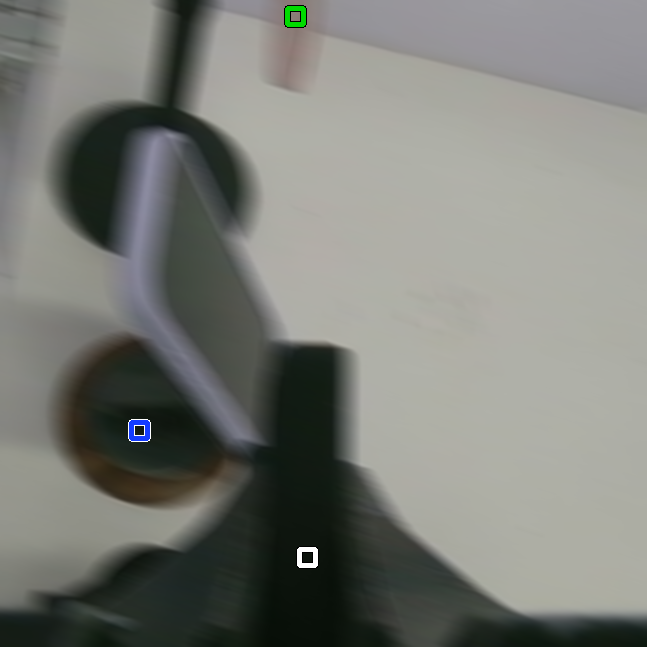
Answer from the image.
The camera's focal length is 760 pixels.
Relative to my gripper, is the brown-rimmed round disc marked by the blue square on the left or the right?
left

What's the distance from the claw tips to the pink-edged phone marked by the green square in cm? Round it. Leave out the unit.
22

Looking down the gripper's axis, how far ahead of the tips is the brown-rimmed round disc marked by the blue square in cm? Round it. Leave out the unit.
14

